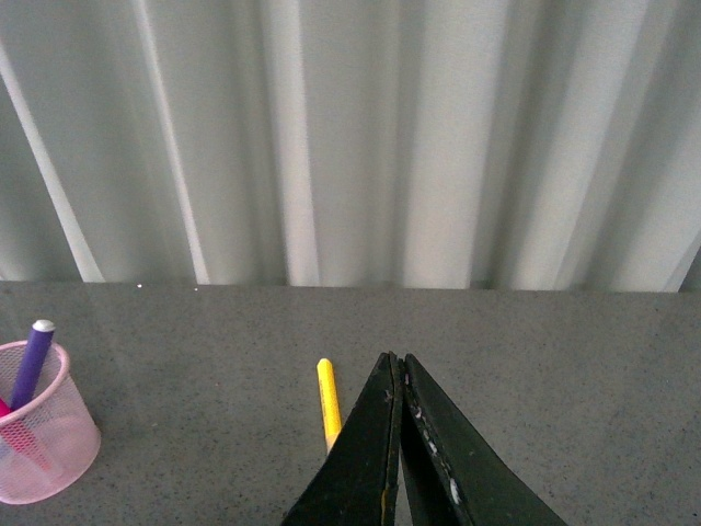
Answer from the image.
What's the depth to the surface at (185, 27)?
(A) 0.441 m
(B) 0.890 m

(A)

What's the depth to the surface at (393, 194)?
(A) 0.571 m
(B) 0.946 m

(A)

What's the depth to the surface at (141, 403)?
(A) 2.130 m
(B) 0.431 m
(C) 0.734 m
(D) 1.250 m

(B)

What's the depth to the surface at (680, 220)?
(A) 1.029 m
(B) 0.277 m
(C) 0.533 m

(C)

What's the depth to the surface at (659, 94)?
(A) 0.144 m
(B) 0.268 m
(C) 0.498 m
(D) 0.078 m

(C)

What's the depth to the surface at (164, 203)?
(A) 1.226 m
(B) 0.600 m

(B)

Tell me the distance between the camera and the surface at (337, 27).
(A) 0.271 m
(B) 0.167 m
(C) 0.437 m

(C)

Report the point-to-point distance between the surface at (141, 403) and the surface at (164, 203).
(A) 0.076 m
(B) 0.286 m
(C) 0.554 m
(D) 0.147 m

(B)

